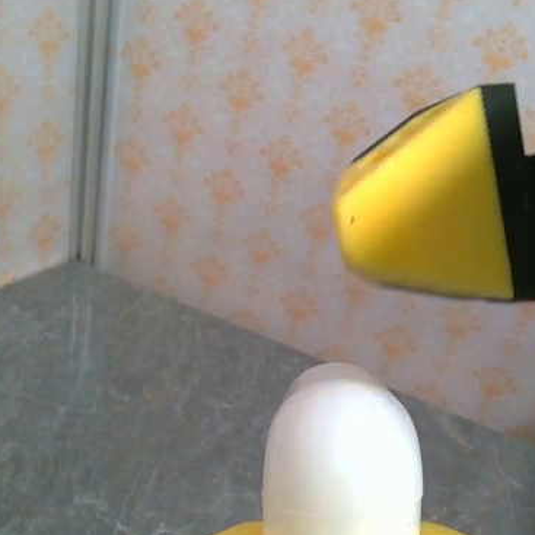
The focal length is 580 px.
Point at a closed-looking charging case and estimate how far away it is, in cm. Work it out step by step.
Pixel: (341, 534)
Endpoints: (263, 528), (420, 528)
Span in pixels = 420 - 263 = 157 px
Actual span ~ 2.0 cm
Distance = focal length * actual span / span in pixels = 580 * 2.0 / 157 = 7.4 cm
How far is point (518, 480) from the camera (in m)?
0.642
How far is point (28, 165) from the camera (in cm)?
71.3
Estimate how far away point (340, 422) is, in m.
0.074
